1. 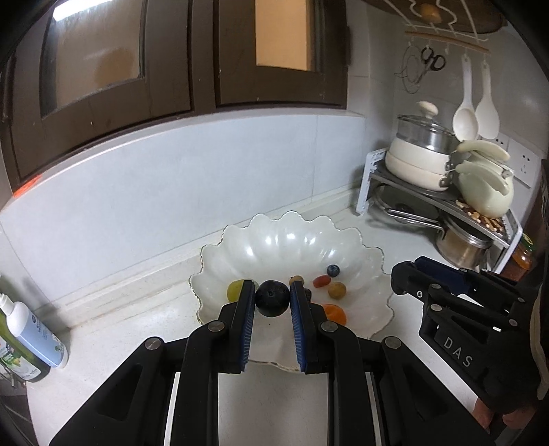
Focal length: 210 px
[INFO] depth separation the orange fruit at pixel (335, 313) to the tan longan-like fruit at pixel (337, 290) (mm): 51
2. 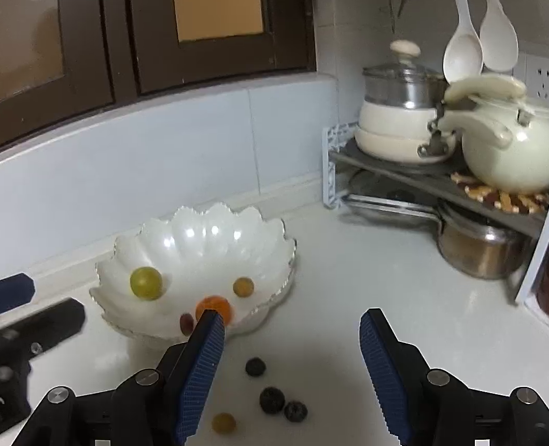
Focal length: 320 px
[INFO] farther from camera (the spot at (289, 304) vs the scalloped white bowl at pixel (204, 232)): scalloped white bowl at pixel (204, 232)
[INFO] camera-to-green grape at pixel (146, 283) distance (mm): 412
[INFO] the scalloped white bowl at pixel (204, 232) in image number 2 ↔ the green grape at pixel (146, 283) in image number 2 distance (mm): 145
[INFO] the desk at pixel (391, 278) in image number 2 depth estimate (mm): 439
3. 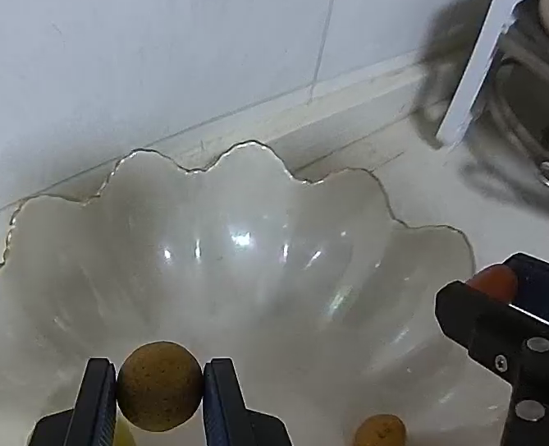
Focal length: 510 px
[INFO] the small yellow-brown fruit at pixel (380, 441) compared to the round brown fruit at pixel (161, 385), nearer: round brown fruit
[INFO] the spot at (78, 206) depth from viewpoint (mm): 237
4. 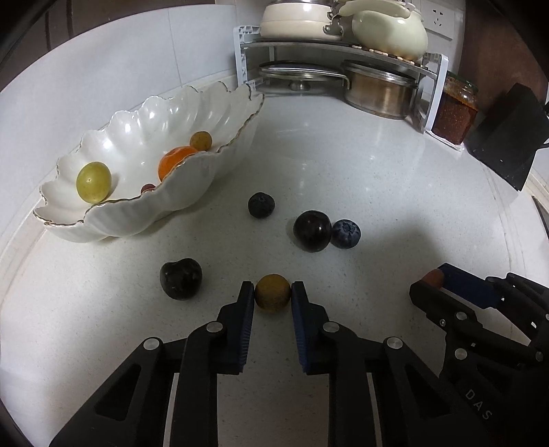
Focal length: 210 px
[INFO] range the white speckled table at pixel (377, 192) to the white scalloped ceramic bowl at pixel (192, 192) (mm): 171
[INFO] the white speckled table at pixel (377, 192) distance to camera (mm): 192
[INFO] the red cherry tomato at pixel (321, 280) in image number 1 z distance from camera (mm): 323
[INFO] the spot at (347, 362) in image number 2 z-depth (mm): 327
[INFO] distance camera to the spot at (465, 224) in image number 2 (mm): 381
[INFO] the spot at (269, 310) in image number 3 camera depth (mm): 281
